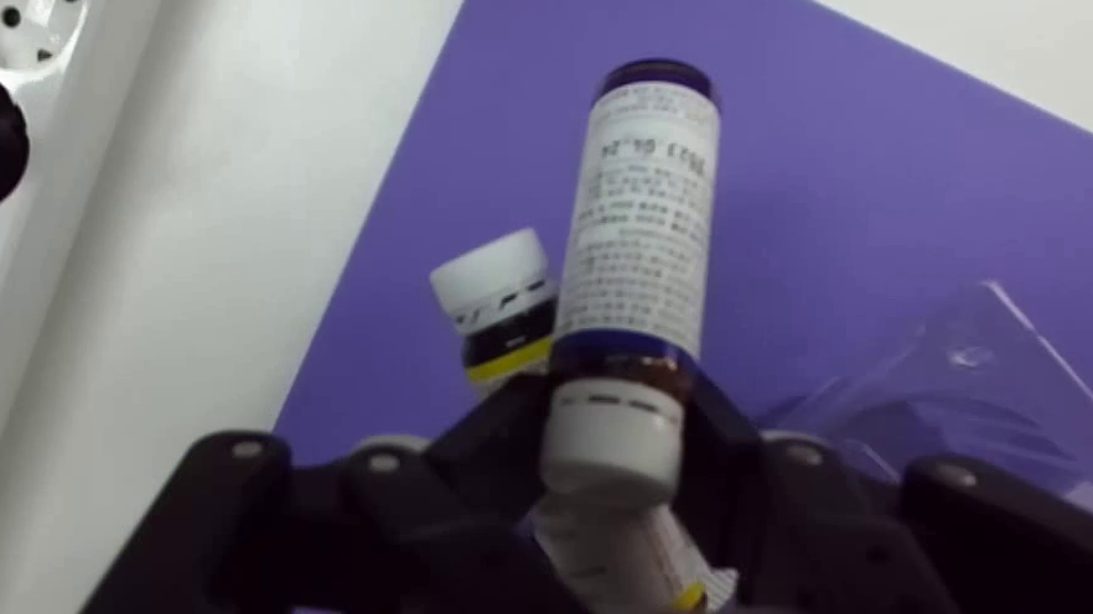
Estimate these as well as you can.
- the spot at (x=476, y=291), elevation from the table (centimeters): 12
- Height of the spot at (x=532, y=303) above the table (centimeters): 12
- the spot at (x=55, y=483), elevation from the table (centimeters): 0
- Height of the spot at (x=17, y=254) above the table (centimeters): 3
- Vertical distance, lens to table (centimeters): 28
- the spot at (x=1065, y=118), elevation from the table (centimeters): 0
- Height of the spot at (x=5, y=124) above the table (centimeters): 4
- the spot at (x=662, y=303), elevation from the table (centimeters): 14
